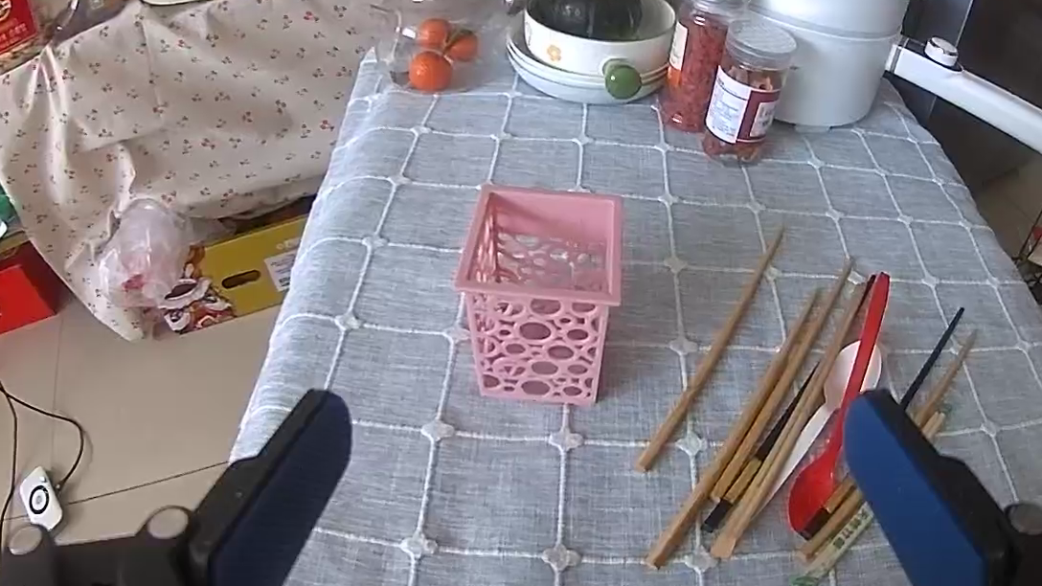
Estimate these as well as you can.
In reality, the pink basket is 2.9 inches wide.
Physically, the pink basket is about 4.6 inches in length.
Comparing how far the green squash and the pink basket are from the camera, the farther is the green squash.
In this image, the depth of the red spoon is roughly 11.4 inches.
